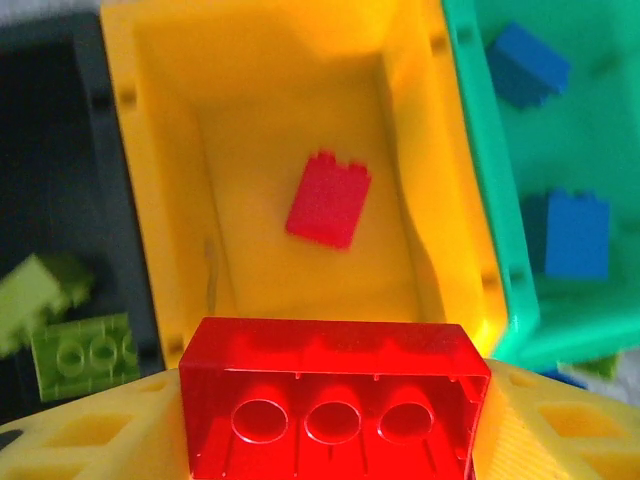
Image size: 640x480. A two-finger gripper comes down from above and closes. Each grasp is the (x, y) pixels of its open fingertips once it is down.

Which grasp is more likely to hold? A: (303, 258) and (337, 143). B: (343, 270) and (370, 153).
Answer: A

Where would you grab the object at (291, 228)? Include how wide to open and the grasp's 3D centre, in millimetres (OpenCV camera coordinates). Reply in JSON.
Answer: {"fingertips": [[316, 259], [334, 145]], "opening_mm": 60, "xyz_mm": [0, -20, 205]}

